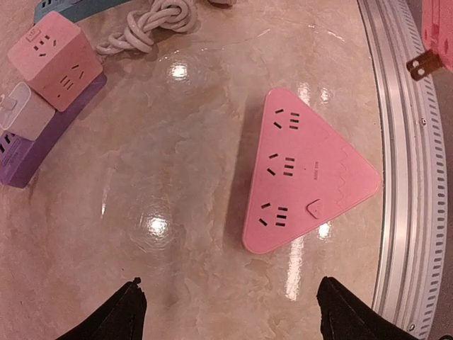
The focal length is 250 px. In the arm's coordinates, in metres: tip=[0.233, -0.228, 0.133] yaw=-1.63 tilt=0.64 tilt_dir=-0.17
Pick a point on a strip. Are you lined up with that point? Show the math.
Strip: pixel (304, 170)
Spot straight below the gripper: (218, 251)
Offset right in the image ~ 0.071 m
Offset up in the image ~ 0.067 m
Image right, in the arm's axes = (cos(yaw), sin(yaw)) = (cos(-1.63), sin(-1.63)) = (-0.059, -0.998)
Image up, in the arm's axes = (-sin(yaw), cos(yaw)) = (0.998, -0.059)
Move = offset right * image right + offset up * image up = 0.071 * (-0.059, -0.998) + 0.067 * (0.998, -0.059) = (0.063, -0.075) m
New position = tip + move = (0.233, -0.228) + (0.063, -0.075) = (0.296, -0.303) m
Length of the move = sqrt(0.063**2 + (-0.075)**2) = 0.098 m
Lined up (within 0.02 m)? 0.098 >= 0.02, so no
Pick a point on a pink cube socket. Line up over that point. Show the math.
Pink cube socket: pixel (55, 60)
Spot straight below the gripper: (218, 251)
Offset right in the image ~ -0.129 m
Offset up in the image ~ 0.146 m
Image right, in the arm's axes = (cos(yaw), sin(yaw)) = (cos(-1.63), sin(-1.63)) = (-0.059, -0.998)
Image up, in the arm's axes = (-sin(yaw), cos(yaw)) = (0.998, -0.059)
Move = offset right * image right + offset up * image up = -0.129 * (-0.059, -0.998) + 0.146 * (0.998, -0.059) = (0.153, 0.120) m
New position = tip + move = (0.233, -0.228) + (0.153, 0.120) = (0.386, -0.108) m
Length of the move = sqrt(0.153**2 + 0.120**2) = 0.194 m
Lined up before moving (within 0.02 m)? 0.194 >= 0.02, so no
